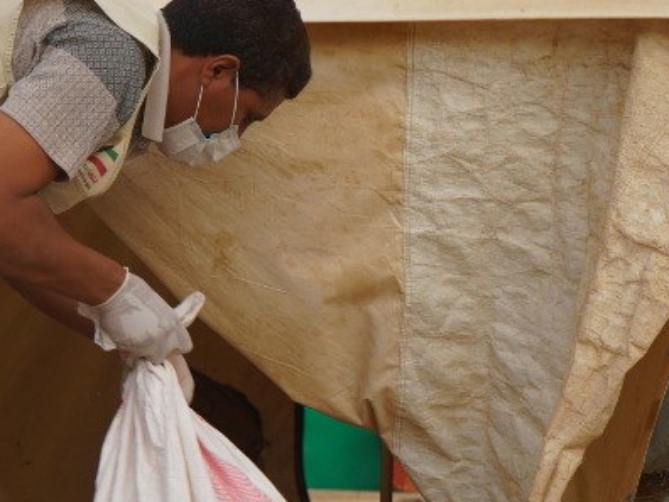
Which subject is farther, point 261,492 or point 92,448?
point 92,448

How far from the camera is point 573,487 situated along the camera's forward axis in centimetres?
329

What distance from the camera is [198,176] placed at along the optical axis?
129 inches

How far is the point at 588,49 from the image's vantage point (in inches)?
128

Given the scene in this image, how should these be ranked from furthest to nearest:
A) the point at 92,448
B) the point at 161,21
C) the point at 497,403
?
the point at 92,448 > the point at 497,403 > the point at 161,21

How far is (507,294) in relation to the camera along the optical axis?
3239mm

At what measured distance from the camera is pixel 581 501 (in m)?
3.28

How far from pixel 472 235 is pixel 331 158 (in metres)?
0.31

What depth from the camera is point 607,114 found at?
322 centimetres

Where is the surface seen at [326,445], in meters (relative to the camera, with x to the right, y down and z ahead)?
(-0.03, 0.87, 7.51)

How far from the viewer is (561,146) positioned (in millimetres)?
3247

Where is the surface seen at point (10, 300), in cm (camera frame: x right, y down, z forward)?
(-83, 13, 435)

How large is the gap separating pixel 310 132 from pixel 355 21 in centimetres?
23

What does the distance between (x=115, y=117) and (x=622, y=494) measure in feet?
4.08

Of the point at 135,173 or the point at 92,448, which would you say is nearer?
the point at 135,173

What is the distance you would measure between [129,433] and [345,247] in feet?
2.13

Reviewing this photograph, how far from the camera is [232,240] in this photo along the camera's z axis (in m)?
3.27

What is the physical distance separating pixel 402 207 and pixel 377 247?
3.6 inches

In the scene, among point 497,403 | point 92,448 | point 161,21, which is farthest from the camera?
point 92,448

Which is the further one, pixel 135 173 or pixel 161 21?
pixel 135 173

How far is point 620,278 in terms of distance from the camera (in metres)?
2.97

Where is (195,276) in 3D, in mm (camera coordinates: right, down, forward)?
(-270, 49, 3275)

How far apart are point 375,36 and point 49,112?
908mm
